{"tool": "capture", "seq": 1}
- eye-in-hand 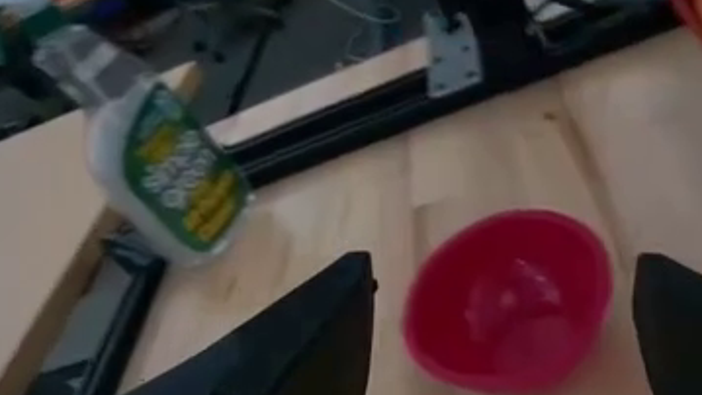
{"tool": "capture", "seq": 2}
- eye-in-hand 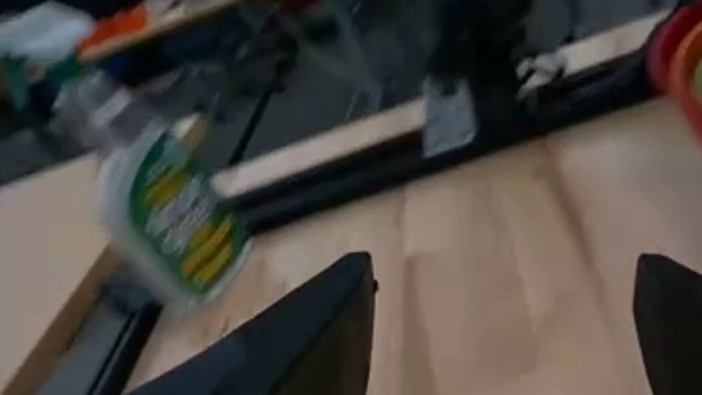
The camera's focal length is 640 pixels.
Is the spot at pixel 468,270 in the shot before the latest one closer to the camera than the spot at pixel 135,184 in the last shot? yes
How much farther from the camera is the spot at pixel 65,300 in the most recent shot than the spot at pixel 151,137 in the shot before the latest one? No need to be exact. 113 mm
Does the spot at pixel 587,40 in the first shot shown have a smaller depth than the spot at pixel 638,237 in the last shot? no
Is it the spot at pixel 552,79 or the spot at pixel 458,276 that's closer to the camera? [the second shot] the spot at pixel 458,276
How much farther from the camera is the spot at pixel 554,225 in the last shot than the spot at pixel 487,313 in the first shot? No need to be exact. 104 mm
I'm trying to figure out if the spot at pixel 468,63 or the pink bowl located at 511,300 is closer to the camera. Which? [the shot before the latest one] the pink bowl located at 511,300
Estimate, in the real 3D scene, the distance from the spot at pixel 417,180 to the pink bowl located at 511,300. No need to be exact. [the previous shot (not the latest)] approx. 184 mm
